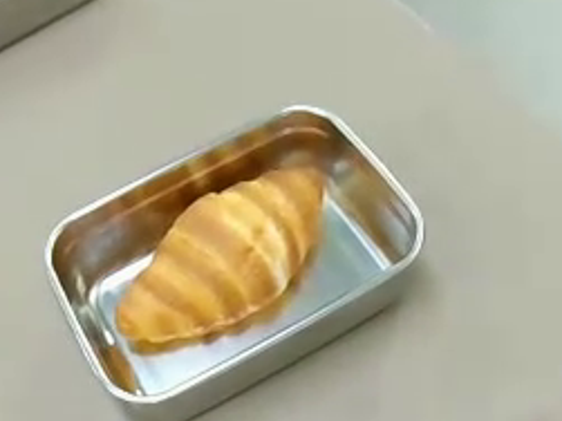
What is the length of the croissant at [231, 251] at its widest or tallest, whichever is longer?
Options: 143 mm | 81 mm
143 mm
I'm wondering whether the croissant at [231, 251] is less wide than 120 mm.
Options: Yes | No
Yes
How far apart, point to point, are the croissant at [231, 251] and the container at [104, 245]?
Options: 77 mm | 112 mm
77 mm
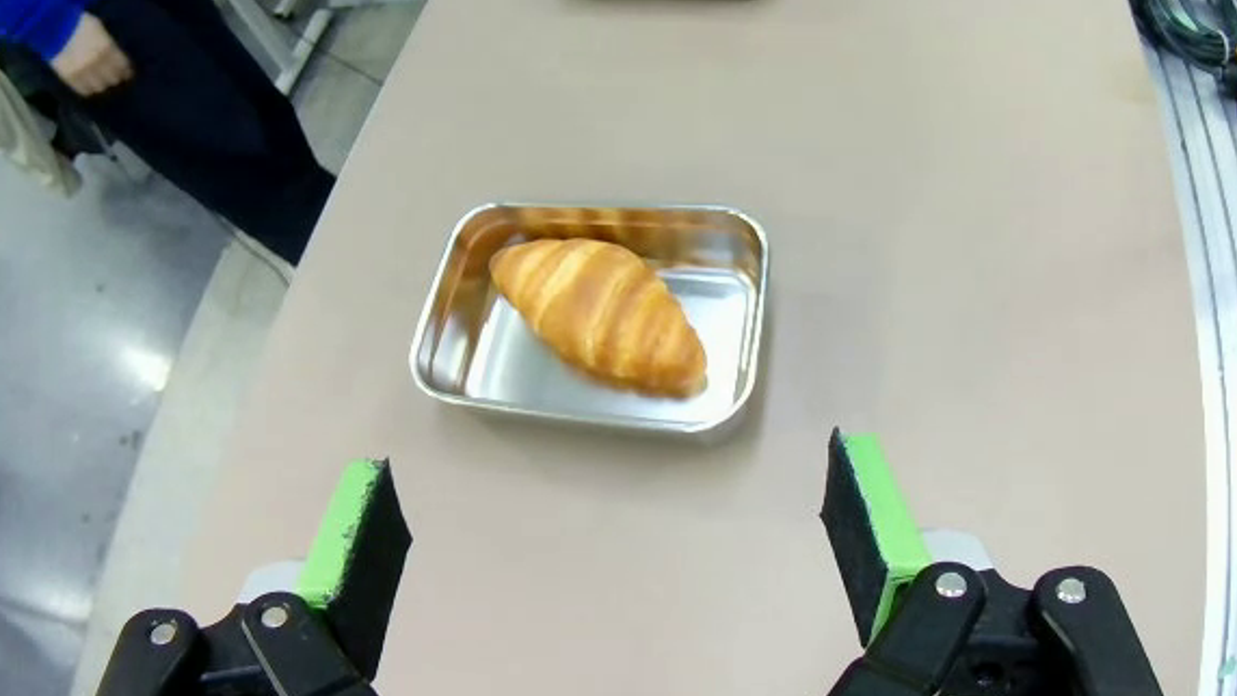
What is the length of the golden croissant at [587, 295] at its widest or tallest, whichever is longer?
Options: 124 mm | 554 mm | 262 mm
124 mm
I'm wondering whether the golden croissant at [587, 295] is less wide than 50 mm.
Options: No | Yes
No
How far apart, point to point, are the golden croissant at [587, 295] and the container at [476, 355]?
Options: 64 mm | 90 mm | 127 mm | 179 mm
90 mm
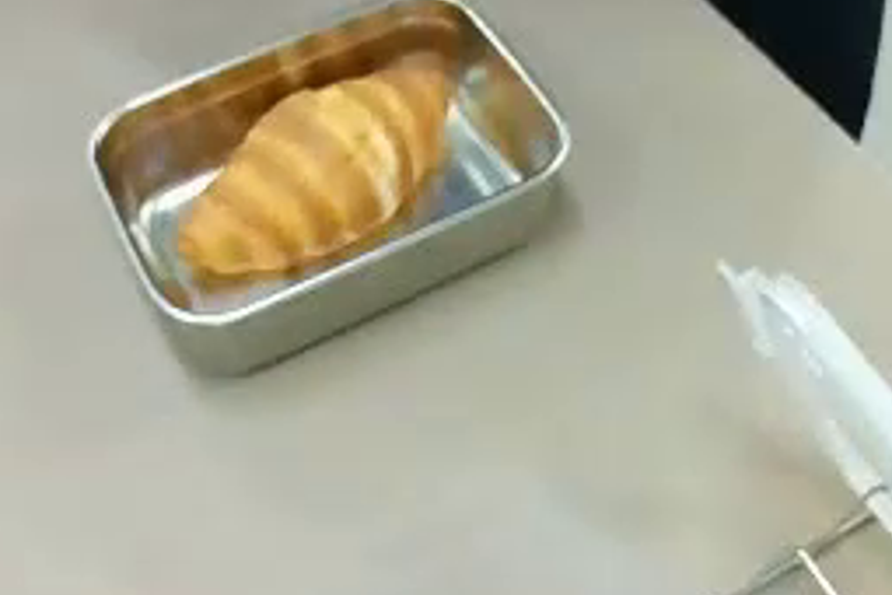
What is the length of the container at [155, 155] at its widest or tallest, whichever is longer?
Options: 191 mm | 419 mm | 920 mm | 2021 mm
191 mm
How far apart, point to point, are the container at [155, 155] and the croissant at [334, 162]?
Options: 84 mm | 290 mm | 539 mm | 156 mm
84 mm
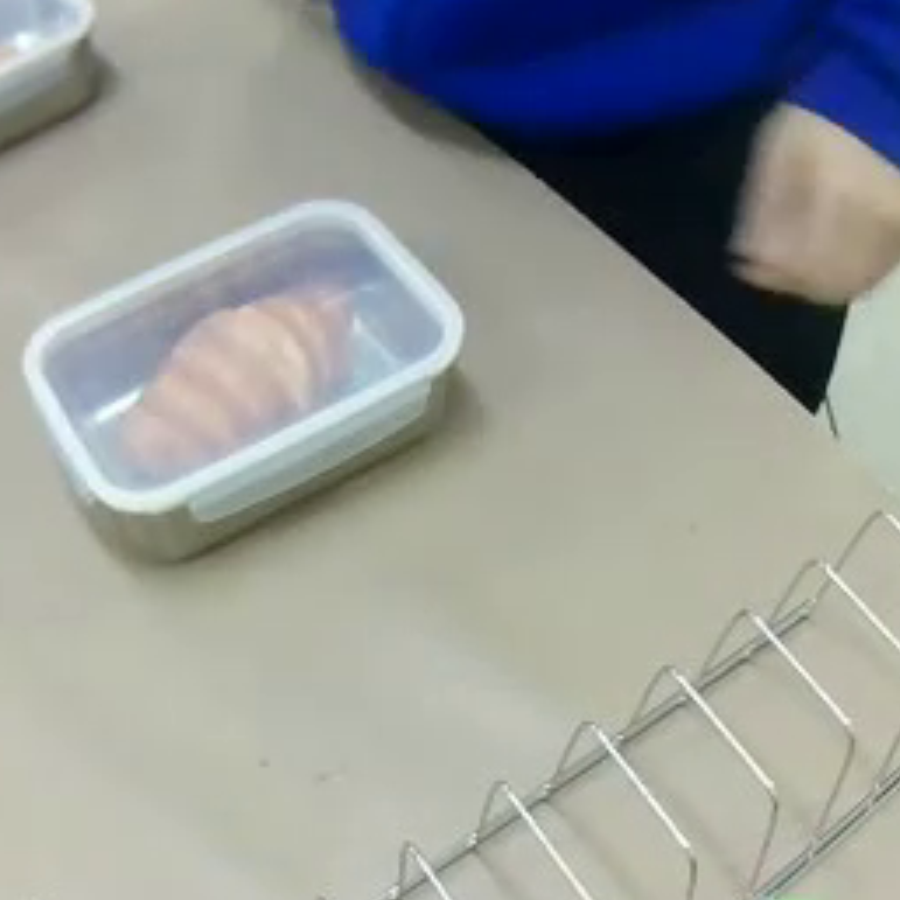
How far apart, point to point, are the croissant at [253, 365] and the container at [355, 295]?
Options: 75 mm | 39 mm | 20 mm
75 mm
